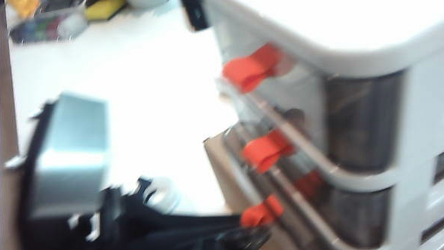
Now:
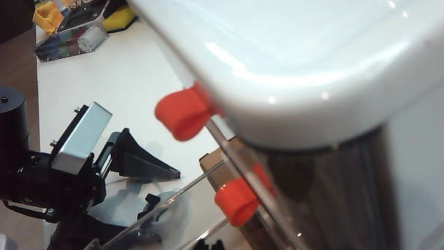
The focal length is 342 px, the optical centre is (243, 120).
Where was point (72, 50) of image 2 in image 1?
[50, 35]
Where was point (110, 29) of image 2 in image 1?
[92, 18]
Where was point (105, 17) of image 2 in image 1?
[87, 6]
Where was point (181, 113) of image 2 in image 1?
[258, 70]
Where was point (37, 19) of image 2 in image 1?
[10, 0]
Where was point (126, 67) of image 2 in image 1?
[110, 56]
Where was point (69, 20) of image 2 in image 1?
[48, 4]
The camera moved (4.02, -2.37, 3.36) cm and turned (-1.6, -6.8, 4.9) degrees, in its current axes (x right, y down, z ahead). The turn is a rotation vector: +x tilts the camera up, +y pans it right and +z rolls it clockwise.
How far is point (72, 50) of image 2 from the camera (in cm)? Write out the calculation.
In image 1: (50, 35)
Lens distortion: small
With the camera's turn undone = (50, 35) rotated by (1.6, 6.8, -4.9) degrees = (93, 44)
Parallax in x = 93 − 72 = 21 px
Pixels from centre = 93 − 243 = -150 px
Depth = (focal length × move right − pixels from centre × move ahead) ÷ parallax = (342 × 4.02 − (-150) × 3.36) ÷ 21 = (1374.84 − (-504)) ÷ 21 = 1878.84 ÷ 21 = 89.5 cm
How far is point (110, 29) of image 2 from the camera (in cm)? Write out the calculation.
In image 1: (92, 18)
Lens distortion: small
With the camera's turn undone = (92, 18) rotated by (1.6, 6.8, -4.9) degrees = (129, 23)
Parallax in x = 129 − 110 = 19 px
Pixels from centre = 129 − 243 = -114 px
Depth = (focal length × move right − pixels from centre × move ahead) ÷ parallax = (342 × 4.02 − (-114) × 3.36) ÷ 19 = (1374.84 − (-383.04)) ÷ 19 = 1757.88 ÷ 19 = 92.5 cm
